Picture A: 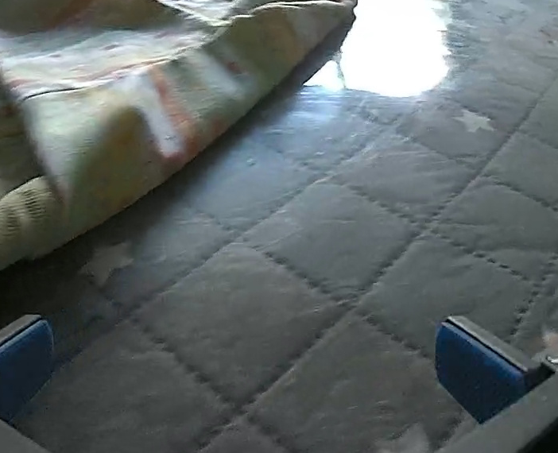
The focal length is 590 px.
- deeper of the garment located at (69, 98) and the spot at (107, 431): the garment located at (69, 98)
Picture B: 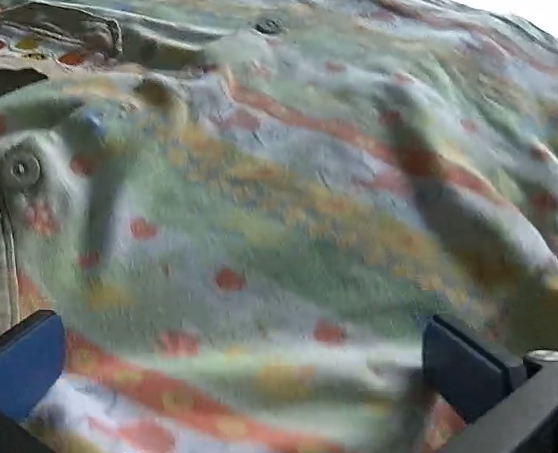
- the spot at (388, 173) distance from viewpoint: 211 mm
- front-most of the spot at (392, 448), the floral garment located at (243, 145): the spot at (392, 448)
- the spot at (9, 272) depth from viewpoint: 158 mm
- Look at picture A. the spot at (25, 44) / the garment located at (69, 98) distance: 137 mm
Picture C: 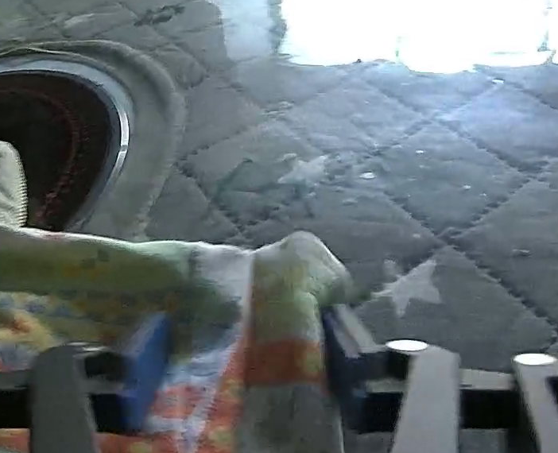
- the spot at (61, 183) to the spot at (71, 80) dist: 105 mm
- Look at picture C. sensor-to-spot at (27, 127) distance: 298 mm
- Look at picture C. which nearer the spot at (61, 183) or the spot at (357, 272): the spot at (357, 272)
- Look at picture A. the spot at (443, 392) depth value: 176 mm
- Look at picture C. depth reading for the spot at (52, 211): 240 mm
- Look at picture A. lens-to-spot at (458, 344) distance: 120 mm
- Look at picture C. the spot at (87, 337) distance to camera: 152 mm
